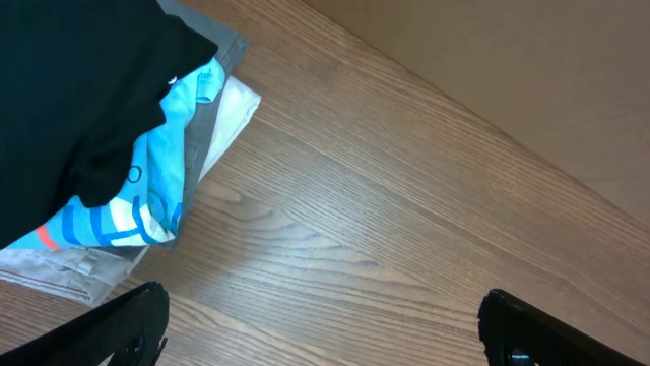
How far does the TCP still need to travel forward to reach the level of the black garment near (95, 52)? 167 millimeters
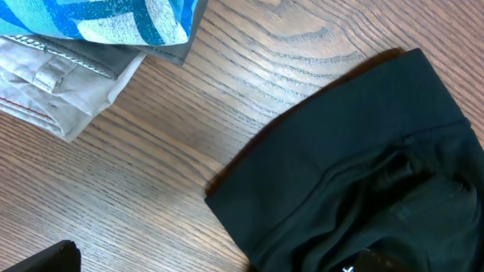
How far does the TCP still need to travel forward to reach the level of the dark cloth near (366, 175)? 120 millimeters
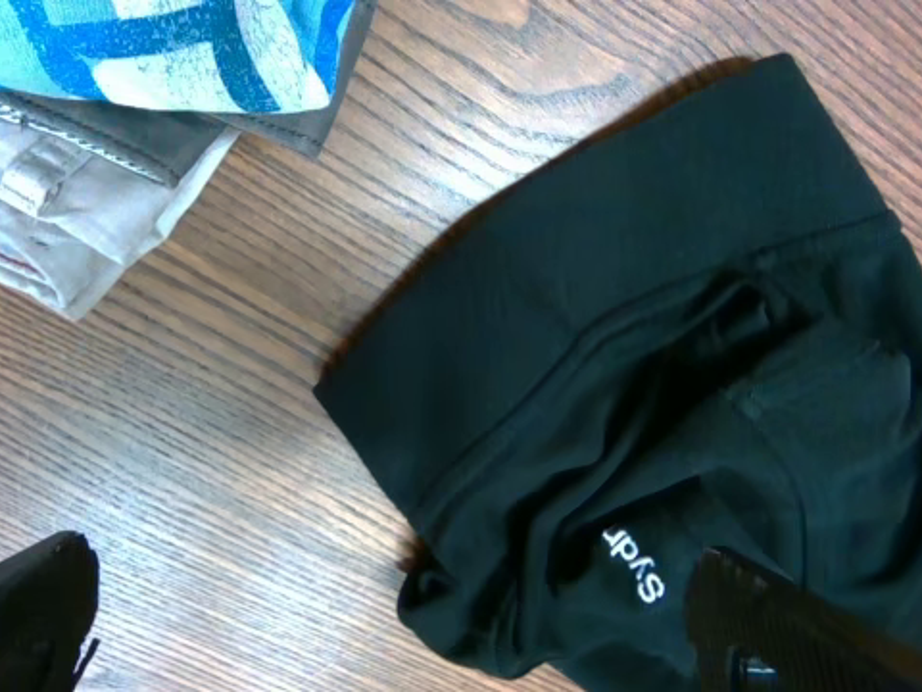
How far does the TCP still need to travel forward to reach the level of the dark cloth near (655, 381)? 116 millimeters
